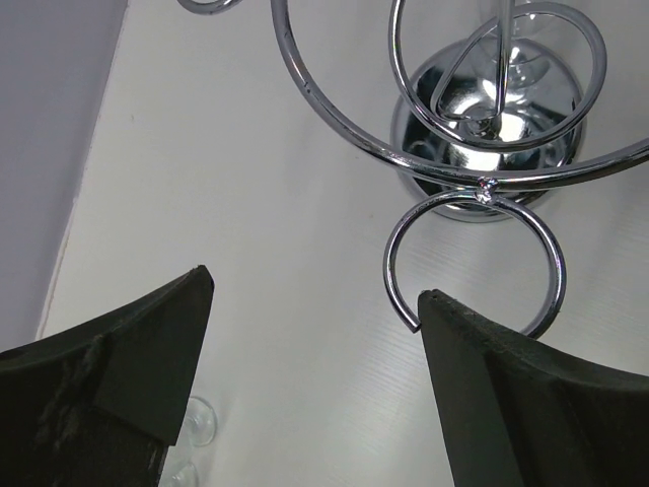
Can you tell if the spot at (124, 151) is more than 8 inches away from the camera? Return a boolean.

true

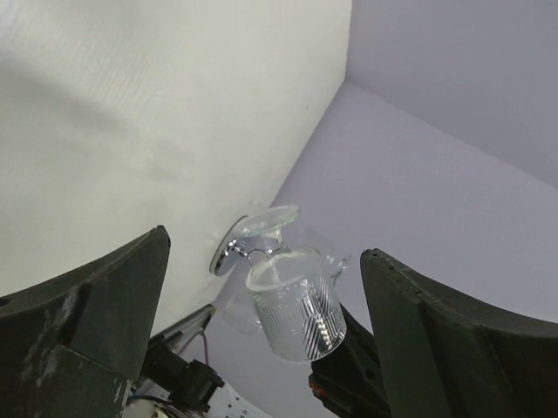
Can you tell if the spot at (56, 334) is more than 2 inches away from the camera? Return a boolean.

true

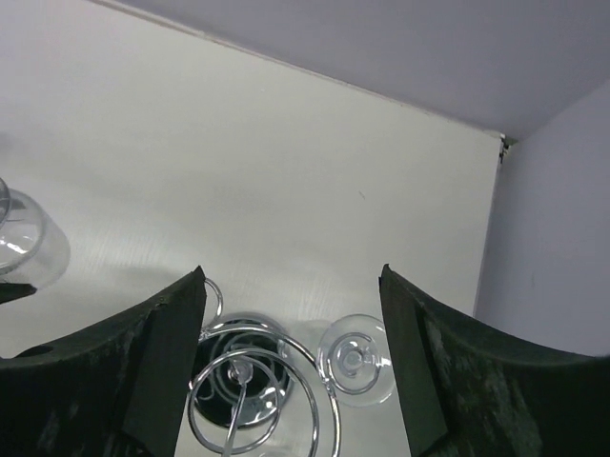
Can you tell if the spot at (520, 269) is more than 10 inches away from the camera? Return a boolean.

true

